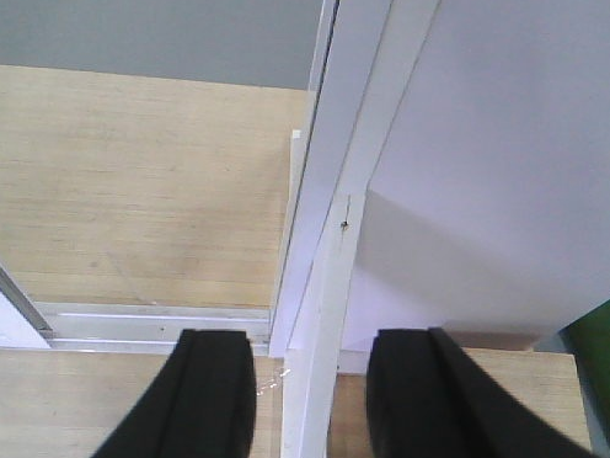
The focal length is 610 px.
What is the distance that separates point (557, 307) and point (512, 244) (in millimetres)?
229

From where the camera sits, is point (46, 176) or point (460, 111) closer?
point (460, 111)

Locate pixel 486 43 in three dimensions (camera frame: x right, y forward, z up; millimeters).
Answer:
(114, 381, 117)

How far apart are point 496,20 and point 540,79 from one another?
7.1 centimetres

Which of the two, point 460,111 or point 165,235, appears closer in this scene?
point 460,111

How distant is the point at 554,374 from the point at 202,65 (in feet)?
3.268

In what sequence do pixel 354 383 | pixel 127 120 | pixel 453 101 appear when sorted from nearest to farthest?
pixel 453 101 → pixel 354 383 → pixel 127 120

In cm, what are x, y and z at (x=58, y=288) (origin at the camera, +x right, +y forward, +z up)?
(-41.1, 103.4, -9.9)

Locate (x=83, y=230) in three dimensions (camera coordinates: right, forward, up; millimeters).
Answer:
(-392, 1087, -3)

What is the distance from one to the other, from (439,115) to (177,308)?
70.9cm

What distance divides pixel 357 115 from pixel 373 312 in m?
0.445

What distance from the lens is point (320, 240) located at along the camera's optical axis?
60.6 cm

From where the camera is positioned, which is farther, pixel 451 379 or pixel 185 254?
pixel 185 254

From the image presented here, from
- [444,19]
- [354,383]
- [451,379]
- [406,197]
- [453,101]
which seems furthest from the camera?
[354,383]

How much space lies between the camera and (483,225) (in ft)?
1.988

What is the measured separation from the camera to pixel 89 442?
0.936 m

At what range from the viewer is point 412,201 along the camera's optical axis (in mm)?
558

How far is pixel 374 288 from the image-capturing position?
0.749m

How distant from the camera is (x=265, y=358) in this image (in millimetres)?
1017

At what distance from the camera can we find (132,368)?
39.08 inches

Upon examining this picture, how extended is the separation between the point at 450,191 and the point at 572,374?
469mm

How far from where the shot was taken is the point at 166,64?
1.406 metres

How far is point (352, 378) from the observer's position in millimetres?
1029
